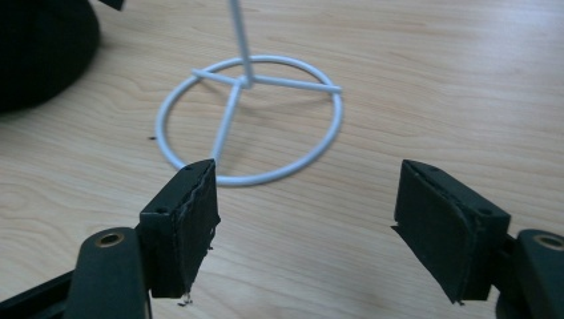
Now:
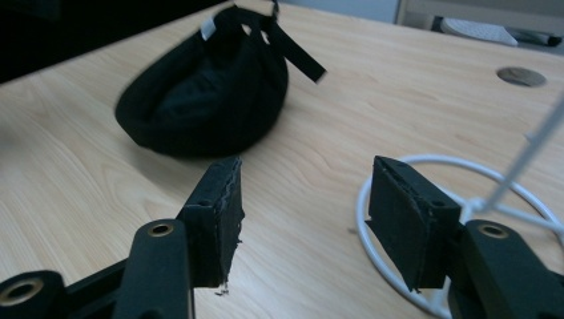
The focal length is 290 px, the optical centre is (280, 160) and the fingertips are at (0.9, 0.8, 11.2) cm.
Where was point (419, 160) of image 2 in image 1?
[228, 64]
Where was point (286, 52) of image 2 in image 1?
out of view
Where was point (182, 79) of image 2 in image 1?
out of view
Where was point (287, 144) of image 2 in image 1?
[102, 80]
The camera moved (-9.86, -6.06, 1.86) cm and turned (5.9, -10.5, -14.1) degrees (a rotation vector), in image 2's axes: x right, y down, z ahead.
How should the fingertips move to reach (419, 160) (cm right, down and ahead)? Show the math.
Match in image 1: (228, 64)
Lens distortion: small
With the camera's turn undone = (228, 64) rotated by (-5.9, 10.5, 14.1) degrees = (302, 94)
Shift in x = 302 − 419 = -117 px
Pixels from centre = 302 − 280 = 22 px
Depth = (focal length × move right − pixels from centre × move ahead) / shift = (290 × (-9.86) − 22 × 1.86) / (-117) = (-2859.4 − 40.92) / (-117) = -2900.32 / (-117) = 24.8 cm
Right of the camera = (x − centre x) × depth / focal length = (419 − 280) × 24.8 / 290 = 11.9 cm
Down from the camera = (y − centre y) × depth / focal length = (160 − 160) × 24.8 / 290 = 0.0 cm
Offset = (right, down, depth) − fingertips = (11.9, 0.0, 24.8) − (0.9, 0.8, 11.2) = (11.0, -0.8, 13.6) cm
Between the fingers? no
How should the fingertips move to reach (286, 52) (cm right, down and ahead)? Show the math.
Match in image 1: out of view, so can't triangulate
Depth ≈ 28.4 cm
Right of the camera = (x − centre x) × depth / focal length = (286 − 280) × 28.4 / 290 = 0.6 cm
Down from the camera = (y − centre y) × depth / focal length = (52 − 160) × 28.4 / 290 = -10.6 cm
Offset = (right, down, depth) − fingertips = (0.6, -10.6, 28.4) − (0.9, 0.8, 11.2) = (-0.3, -11.4, 17.2) cm
Between the fingers? no
